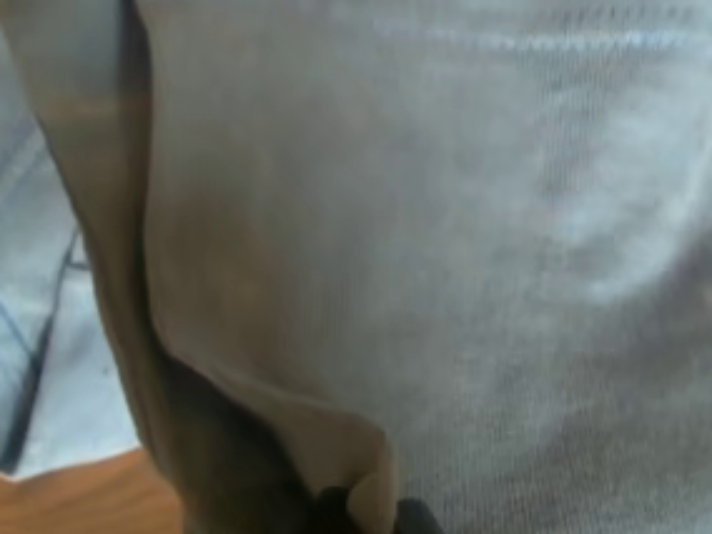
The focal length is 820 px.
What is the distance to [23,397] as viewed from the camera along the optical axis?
9.14 inches

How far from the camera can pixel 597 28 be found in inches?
7.27

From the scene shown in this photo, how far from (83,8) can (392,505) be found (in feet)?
0.388

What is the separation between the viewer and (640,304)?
204 millimetres

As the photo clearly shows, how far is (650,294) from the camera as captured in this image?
0.204 meters

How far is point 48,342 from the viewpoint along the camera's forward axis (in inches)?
8.80

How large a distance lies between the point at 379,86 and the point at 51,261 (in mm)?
101

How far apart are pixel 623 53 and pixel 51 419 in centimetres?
18.1

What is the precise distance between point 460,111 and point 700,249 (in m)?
0.076

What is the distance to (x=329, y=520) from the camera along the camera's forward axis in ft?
0.275

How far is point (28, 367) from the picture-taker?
229 mm

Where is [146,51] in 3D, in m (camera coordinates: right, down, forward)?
(-0.042, -0.044, 0.164)

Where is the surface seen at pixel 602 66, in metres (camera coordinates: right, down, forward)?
(0.058, -0.047, 0.188)

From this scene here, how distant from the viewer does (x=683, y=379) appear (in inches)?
8.24

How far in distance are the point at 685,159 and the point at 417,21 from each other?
0.079 meters

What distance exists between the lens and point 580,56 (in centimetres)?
18.6

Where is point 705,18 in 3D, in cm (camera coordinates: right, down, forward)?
(8.4, -6.0, 19.1)
